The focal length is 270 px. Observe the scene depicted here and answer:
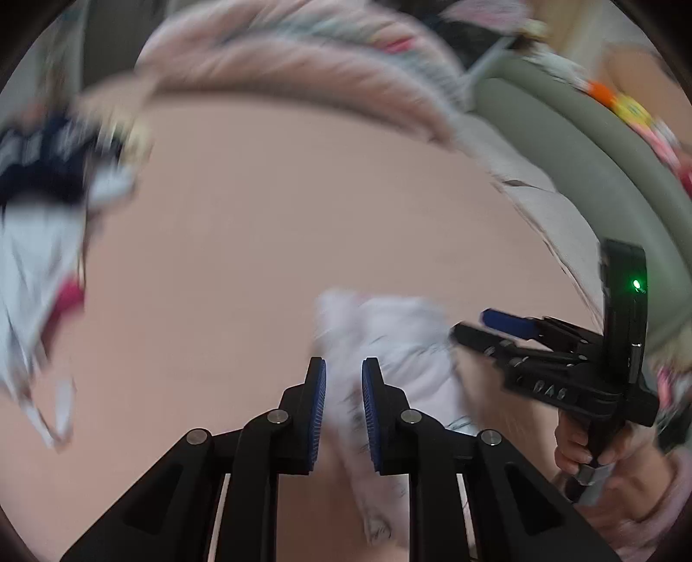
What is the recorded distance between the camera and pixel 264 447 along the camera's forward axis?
0.065 m

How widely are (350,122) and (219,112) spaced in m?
0.309

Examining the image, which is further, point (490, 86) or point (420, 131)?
point (490, 86)

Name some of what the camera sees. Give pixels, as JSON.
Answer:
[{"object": "grey-green padded rail", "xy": [583, 151]}, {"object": "pants", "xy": [402, 341]}]

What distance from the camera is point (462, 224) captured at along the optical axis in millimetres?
415

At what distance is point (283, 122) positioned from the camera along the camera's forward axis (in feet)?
1.486

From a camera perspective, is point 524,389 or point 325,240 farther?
point 325,240

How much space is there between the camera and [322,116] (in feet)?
1.739

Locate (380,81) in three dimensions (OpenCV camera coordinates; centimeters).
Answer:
(8.6, -51.1, 49.2)

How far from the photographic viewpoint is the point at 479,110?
1.095 m

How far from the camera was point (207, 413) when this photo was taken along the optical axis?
0.540 ft

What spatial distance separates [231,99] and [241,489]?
0.717m

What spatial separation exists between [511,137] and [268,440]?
147.3cm

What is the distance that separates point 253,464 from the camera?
2.25 inches

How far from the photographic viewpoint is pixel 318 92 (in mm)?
517

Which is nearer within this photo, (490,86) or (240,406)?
(240,406)

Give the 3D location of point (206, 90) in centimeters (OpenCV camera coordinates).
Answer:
(-35.5, -51.5, 46.1)

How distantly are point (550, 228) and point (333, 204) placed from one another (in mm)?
617
